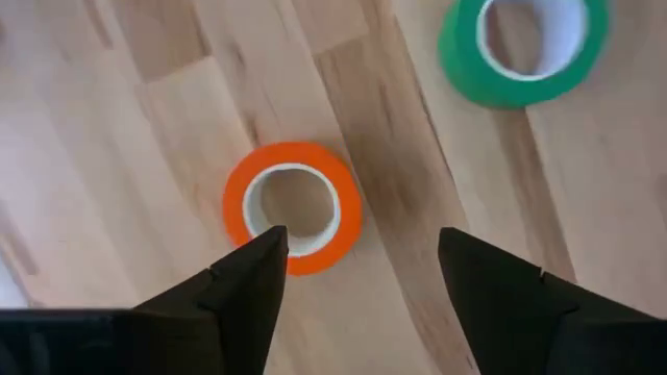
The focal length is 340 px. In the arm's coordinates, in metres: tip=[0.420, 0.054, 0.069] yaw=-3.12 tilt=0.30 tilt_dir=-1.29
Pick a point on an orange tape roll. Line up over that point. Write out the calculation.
Orange tape roll: at (292, 206)
Where the gripper would land: (366, 219)
Error right in the image ~ -0.038 m
Error up in the image ~ 0.007 m
Image right, in the arm's axes = (cos(yaw), sin(yaw)) = (cos(-3.12), sin(-3.12)) = (-1.000, -0.022)
Image up, in the arm's axes = (-sin(yaw), cos(yaw)) = (0.022, -1.000)
Move = error right * image right + error up * image up = -0.038 * (-1.000, -0.022) + 0.007 * (0.022, -1.000) = (0.038, -0.006) m
New position = tip + move = (0.420, 0.054) + (0.038, -0.006) = (0.458, 0.048) m
Distance to move = sqrt(0.038**2 + (-0.006)**2) = 0.038 m
Lined up already (within 0.02 m)? 0.038 >= 0.02, so no
